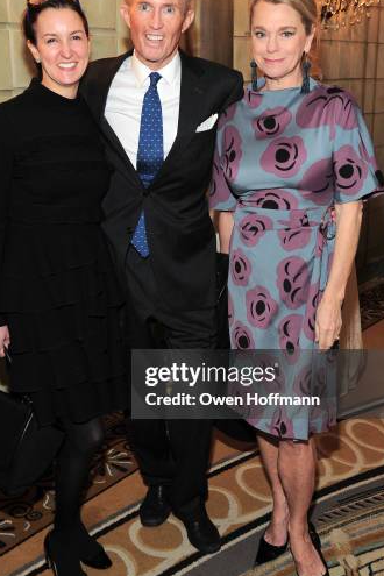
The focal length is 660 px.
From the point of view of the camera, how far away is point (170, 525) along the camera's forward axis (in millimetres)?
2825

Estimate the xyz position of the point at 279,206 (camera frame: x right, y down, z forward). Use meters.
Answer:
(0.29, -0.27, 2.18)

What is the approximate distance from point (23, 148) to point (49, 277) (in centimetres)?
42

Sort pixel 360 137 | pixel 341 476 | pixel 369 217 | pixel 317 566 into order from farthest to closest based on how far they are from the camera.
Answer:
pixel 369 217 → pixel 341 476 → pixel 317 566 → pixel 360 137

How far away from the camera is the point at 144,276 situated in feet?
7.99

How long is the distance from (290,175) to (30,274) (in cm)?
90

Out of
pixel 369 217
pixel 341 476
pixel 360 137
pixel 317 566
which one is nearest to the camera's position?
pixel 360 137

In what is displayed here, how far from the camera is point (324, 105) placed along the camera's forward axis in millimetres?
2077

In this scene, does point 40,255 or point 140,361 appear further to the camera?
point 140,361

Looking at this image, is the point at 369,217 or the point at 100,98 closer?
the point at 100,98

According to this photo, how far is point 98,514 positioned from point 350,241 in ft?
5.38

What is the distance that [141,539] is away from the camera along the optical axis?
2.73 meters

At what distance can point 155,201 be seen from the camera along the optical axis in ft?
7.68

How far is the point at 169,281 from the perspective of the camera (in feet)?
7.98

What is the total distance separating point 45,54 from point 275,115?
2.54 feet

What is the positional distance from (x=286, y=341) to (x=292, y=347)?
0.09 feet

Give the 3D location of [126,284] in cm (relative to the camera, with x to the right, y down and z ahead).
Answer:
(-24, -1, 244)

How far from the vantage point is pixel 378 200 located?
675 cm

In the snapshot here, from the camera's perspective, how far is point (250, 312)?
2287 mm

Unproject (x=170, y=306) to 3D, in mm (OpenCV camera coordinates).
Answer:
(-80, 69, 2458)

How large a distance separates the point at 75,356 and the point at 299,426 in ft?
2.59

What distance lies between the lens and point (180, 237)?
94.0 inches
